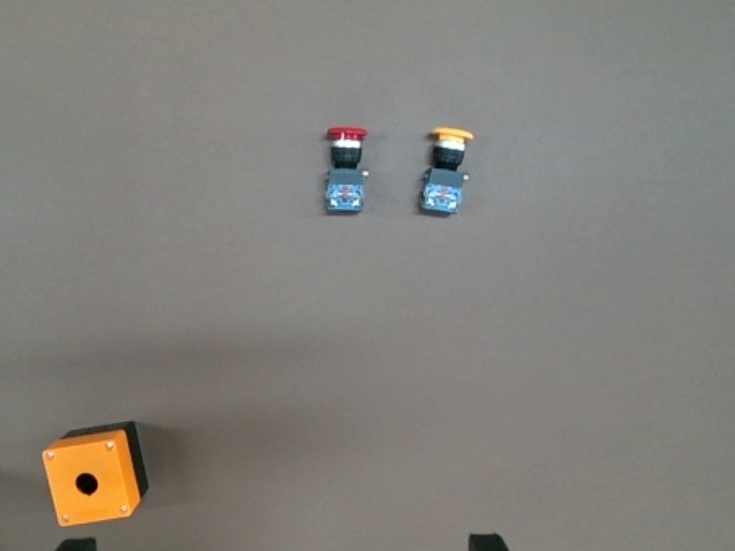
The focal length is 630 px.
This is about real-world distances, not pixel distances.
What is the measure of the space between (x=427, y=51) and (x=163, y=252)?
1.061ft

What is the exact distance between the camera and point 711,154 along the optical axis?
64.6cm

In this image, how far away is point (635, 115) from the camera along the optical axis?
0.638 metres

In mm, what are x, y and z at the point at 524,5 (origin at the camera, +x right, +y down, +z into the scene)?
(148, -256, 623)

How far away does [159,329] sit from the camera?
623 millimetres

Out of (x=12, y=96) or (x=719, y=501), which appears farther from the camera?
(x=719, y=501)

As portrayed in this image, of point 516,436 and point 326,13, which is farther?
point 516,436

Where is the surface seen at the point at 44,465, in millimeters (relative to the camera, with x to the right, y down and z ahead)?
(-339, 200, 623)

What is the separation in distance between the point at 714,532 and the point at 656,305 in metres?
0.259

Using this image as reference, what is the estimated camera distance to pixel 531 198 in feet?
2.094

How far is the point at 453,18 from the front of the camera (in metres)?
0.620

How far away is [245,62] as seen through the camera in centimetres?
61.0

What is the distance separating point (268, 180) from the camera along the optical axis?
2.032ft

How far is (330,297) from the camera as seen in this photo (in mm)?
632

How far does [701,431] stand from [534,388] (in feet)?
0.606

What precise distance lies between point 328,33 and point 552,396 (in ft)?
1.396

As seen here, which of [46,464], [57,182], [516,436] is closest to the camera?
[46,464]

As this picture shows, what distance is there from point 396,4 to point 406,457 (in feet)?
1.476

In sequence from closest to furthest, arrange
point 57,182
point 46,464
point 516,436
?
point 46,464 → point 57,182 → point 516,436

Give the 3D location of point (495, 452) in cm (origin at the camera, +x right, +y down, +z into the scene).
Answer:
(13.3, 18.6, 65.6)

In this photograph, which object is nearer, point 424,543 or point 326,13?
point 326,13

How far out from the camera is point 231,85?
0.611m

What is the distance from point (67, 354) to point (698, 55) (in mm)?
689
